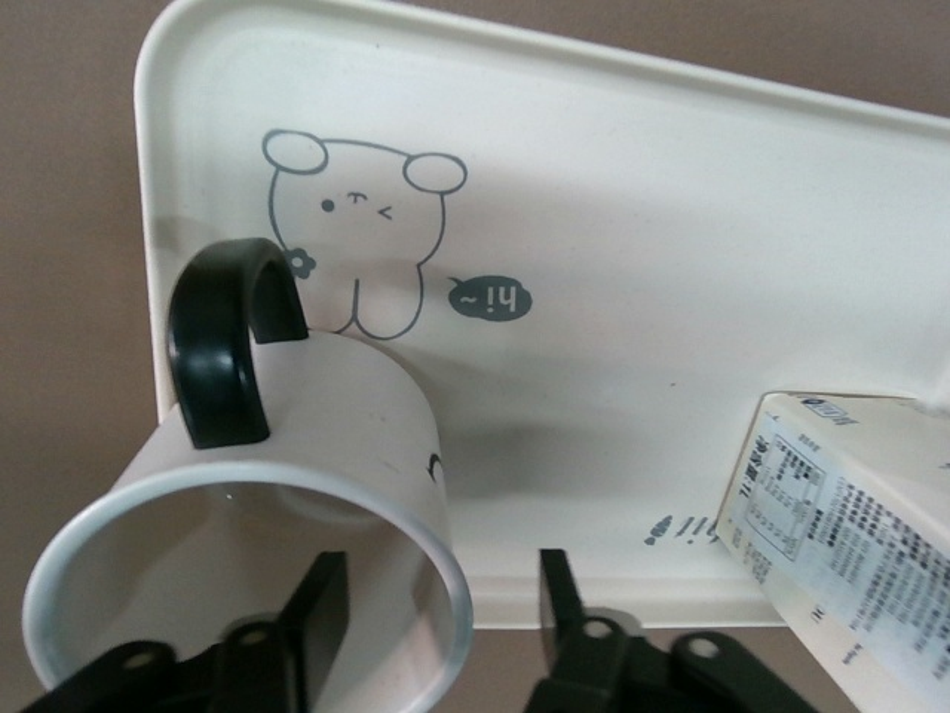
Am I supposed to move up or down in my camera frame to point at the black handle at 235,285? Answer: Up.
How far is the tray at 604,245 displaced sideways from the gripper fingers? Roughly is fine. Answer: Close to 0.05 m to the right.
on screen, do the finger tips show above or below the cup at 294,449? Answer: In the picture, the finger tips are below the cup at 294,449.
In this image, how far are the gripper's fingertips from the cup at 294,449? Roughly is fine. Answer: About 0.07 m.
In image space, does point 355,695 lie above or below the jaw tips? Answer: In the picture, point 355,695 is below the jaw tips.
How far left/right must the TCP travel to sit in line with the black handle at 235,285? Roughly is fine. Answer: Should be 0.04 m to the left.
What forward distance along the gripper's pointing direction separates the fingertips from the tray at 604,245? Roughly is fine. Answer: 0.03 m ahead.
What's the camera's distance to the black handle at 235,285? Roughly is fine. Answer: That's 0.12 m.
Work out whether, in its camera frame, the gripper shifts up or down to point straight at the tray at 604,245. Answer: Up, in its own frame.
